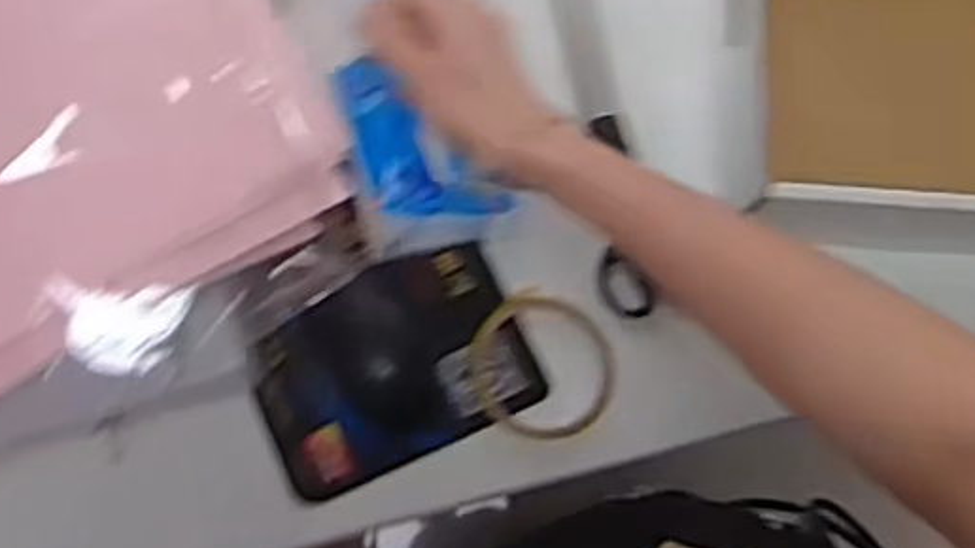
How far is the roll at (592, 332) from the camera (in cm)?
70.8
